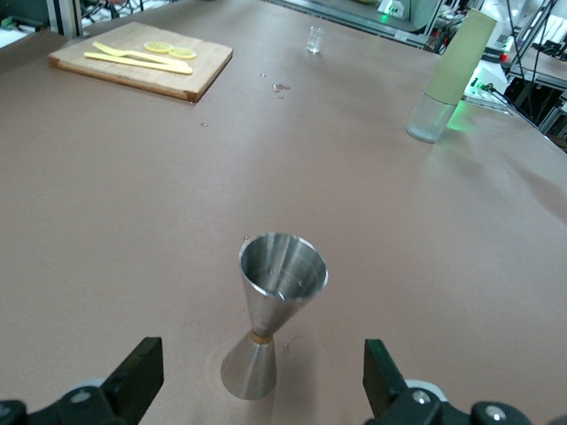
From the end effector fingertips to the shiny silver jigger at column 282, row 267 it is 0.051 m.
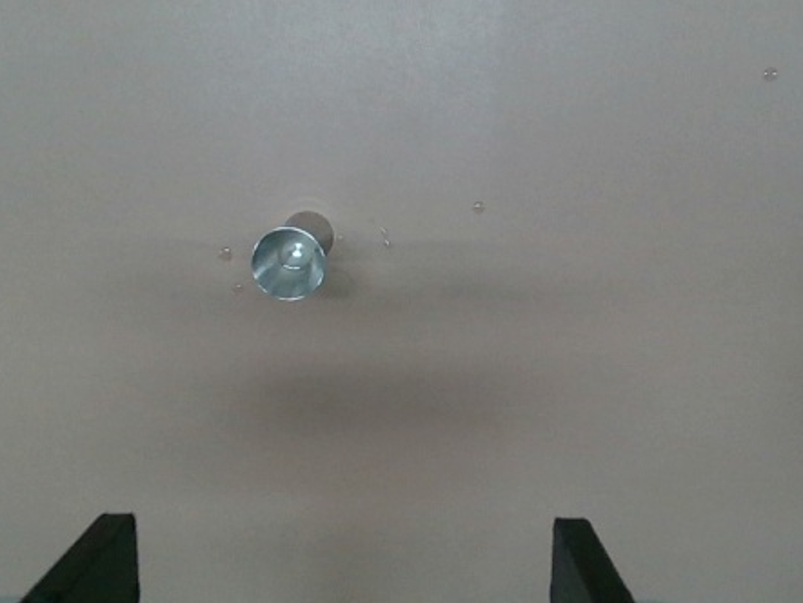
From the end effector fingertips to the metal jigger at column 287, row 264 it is 0.305 m.
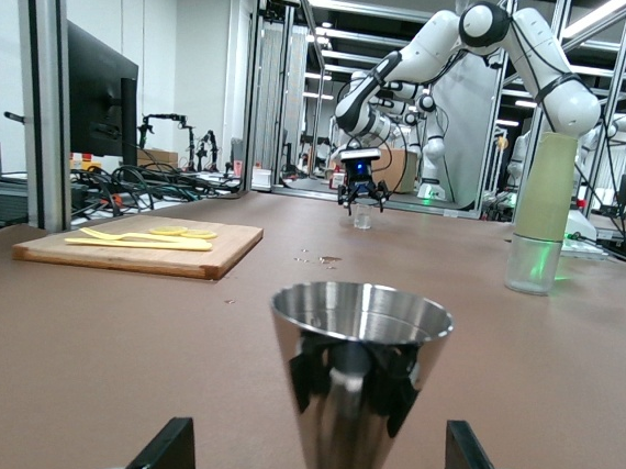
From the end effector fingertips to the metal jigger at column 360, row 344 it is 0.052 m.
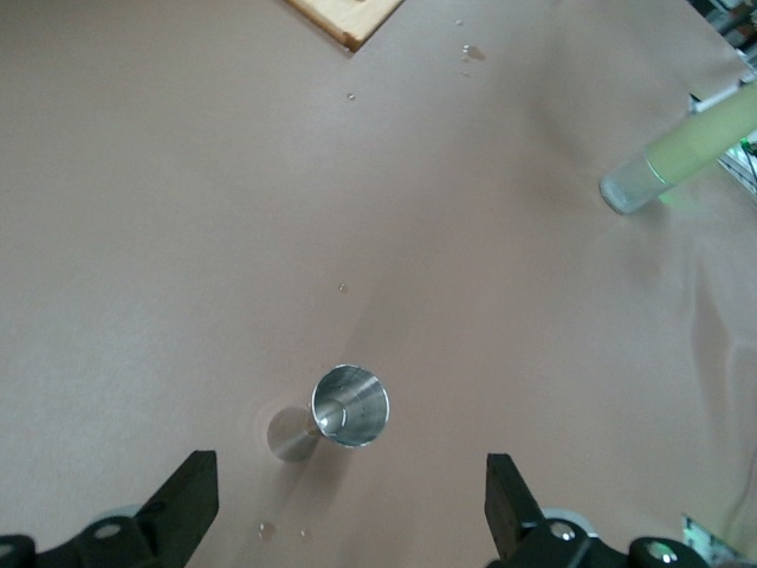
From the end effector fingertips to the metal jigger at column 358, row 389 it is 0.122 m.
